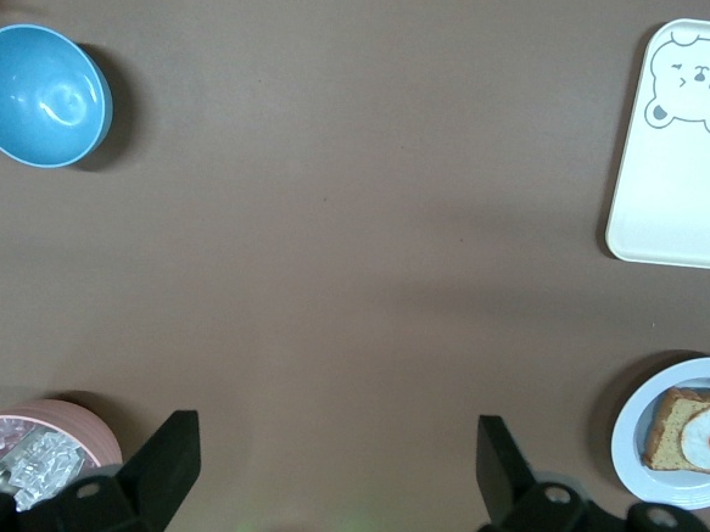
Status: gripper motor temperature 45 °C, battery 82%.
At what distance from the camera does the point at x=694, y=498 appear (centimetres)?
61.0 centimeters
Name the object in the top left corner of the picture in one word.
Bowl
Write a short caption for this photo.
A robot gripper hovers over a table set with bowls, a tray and a plate of food.
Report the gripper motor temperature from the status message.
45 °C
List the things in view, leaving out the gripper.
Blue bowl, pink bowl with clear pieces, white tray with bear drawing, white plate, bread, egg
